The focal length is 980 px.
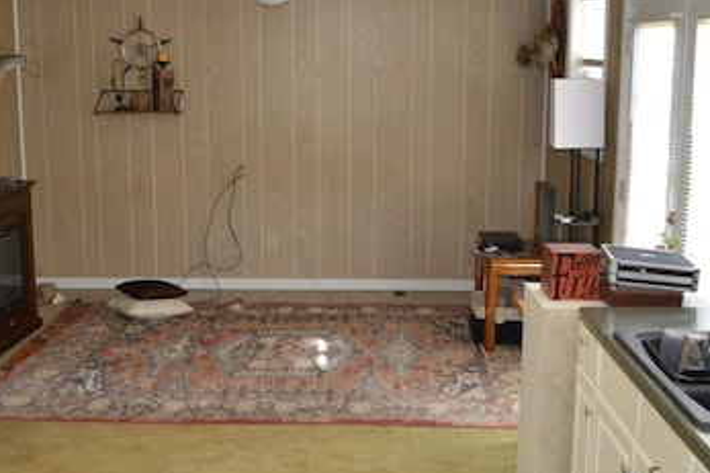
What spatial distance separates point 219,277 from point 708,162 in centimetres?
395

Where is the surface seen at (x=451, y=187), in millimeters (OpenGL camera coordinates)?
(668, 346, -7022)

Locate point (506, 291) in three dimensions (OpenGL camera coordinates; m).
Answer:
(0.90, -0.33, -6.05)

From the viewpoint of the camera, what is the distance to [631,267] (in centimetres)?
338

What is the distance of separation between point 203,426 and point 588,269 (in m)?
2.02

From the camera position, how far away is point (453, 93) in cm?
692

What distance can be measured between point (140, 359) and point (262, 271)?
5.84ft

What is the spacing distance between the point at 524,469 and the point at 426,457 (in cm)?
66

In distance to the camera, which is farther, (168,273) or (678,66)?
(168,273)

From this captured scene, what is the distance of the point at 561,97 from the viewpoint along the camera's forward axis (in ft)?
16.8

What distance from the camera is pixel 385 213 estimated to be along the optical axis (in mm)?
7066

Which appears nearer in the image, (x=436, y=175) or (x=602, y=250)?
(x=602, y=250)

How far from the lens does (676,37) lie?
4344mm

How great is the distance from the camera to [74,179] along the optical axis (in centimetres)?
703

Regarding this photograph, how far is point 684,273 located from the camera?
336 centimetres

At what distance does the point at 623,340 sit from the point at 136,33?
15.8ft

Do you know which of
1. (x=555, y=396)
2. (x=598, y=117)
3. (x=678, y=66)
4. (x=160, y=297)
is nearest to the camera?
(x=555, y=396)

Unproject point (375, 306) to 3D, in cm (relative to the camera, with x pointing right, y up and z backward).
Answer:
(13, -47, -675)

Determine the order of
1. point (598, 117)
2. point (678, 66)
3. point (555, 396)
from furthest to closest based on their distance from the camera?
point (598, 117) > point (678, 66) > point (555, 396)

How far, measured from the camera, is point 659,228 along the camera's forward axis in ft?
15.2

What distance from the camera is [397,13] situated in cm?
683

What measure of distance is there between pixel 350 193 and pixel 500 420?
8.85 ft

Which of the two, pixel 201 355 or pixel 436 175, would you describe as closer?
pixel 201 355
